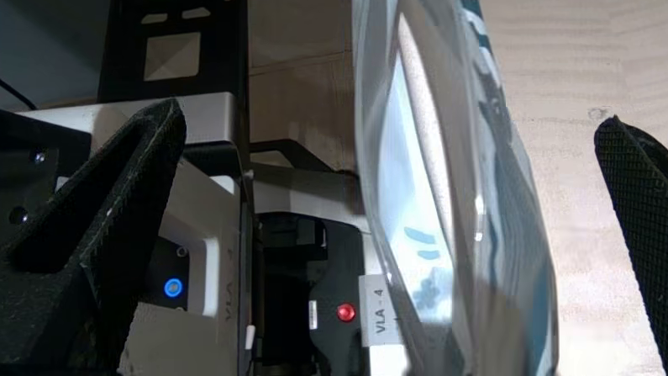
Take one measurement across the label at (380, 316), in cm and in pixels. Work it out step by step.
Real size ≈ 9.9 cm
Endpoints: (377, 274), (382, 345)
Size in pixels = √((382 - 377)² + (345 - 274)²) = 71 px
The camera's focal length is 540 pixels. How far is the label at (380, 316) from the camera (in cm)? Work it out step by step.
Depth = focal length × real size / size in pixels = 540 × 9.9 / 71 = 75.3 cm
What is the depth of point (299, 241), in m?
0.884
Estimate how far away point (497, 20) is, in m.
0.351
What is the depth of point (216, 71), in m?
0.537
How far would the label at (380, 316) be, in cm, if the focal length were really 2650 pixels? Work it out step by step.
Depth = focal length × real size / size in pixels = 2650 × 9.9 / 71 = 369.5 cm
